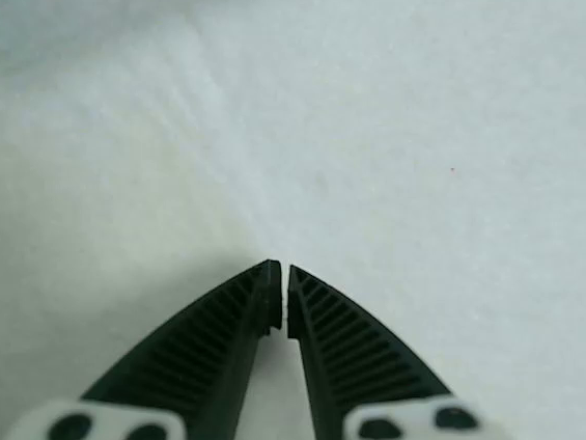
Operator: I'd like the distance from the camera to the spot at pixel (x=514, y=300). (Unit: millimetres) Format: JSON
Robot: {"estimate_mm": 136}
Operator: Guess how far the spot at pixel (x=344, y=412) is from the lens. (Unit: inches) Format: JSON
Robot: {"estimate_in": 3.2}
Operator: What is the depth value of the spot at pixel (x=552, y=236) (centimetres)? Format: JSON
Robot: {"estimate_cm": 13.7}
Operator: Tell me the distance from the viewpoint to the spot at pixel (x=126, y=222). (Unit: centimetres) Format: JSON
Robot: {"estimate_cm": 14.0}
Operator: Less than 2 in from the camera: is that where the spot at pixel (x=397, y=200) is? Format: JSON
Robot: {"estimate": false}
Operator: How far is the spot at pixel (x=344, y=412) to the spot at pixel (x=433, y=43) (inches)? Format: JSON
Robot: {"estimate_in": 4.4}
